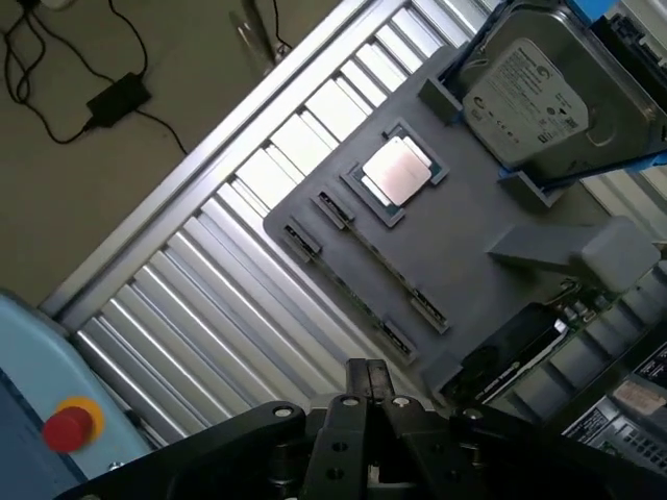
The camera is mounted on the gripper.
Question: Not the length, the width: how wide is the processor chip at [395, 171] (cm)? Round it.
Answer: approx. 5 cm

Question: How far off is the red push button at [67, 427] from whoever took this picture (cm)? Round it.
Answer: approx. 28 cm

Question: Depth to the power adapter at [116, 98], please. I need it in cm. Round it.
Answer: approx. 118 cm

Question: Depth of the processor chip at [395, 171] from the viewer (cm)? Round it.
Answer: approx. 31 cm

